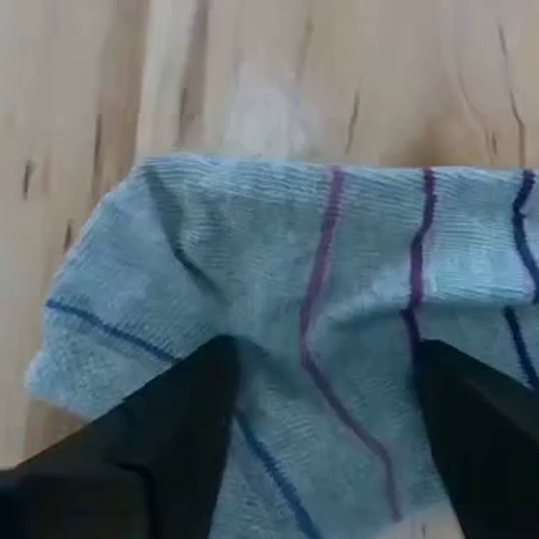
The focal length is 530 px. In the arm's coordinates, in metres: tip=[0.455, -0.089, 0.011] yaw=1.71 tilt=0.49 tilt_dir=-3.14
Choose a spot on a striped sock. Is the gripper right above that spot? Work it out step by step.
Striped sock: at (438, 324)
Where the gripper would land: (327, 373)
Gap right in the image ≈ 0.022 m
Gap up in the image ≈ 0.010 m
Image right, in the arm's axes = (cos(yaw), sin(yaw)) = (cos(1.71), sin(1.71)) = (-0.139, 0.990)
Image up, in the arm's axes = (-sin(yaw), cos(yaw)) = (-0.990, -0.139)
Move = gap right × image right + gap up × image up = 0.022 × (-0.139, 0.990) + 0.010 × (-0.990, -0.139) = (-0.013, 0.020) m
Goal = tip + move = (0.455, -0.089) + (-0.013, 0.020) = (0.442, -0.069) m
Distance to move = √((-0.013)² + 0.020²) = 0.024 m
Lined up (within 0.02 m)? 0.024 ≥ 0.02, so no
